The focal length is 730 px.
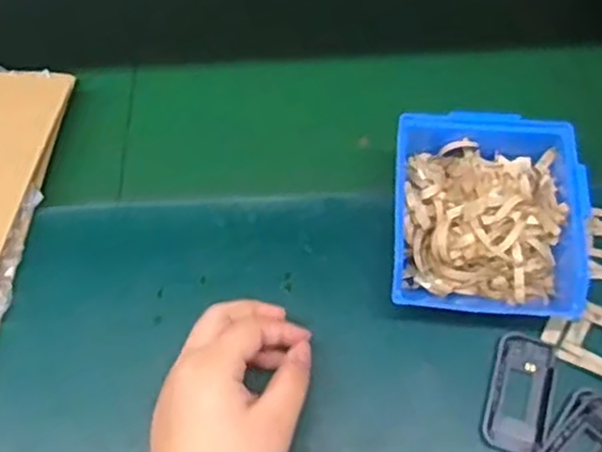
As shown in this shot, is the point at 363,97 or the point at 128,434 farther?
the point at 363,97

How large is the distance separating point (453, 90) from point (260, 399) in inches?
12.56

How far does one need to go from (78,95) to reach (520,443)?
43.9cm

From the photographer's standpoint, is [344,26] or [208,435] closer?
[208,435]

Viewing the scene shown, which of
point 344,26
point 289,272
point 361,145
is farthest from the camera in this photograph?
point 344,26

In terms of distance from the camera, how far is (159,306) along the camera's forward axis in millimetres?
524

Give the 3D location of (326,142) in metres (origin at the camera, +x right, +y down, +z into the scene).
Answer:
(0.021, -0.069, 0.588)

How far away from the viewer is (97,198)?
0.563m

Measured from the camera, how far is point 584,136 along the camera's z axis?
592 mm

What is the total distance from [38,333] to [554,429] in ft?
1.152

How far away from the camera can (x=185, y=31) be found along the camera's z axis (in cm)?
80.1

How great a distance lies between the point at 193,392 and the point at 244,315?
0.069 meters

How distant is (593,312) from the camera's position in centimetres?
50.3

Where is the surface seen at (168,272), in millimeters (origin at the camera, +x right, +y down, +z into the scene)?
(-97, 33, 531)

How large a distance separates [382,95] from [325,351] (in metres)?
0.227

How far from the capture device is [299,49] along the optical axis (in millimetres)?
814

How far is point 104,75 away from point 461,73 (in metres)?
0.310

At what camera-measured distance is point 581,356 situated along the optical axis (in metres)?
0.492

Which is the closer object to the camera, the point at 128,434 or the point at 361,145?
the point at 128,434

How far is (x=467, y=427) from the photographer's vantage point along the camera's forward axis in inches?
18.78

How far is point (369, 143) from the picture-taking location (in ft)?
1.925

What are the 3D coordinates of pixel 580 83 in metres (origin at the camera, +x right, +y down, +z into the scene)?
(0.237, -0.122, 0.611)

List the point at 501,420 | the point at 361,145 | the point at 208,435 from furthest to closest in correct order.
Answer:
the point at 361,145, the point at 501,420, the point at 208,435
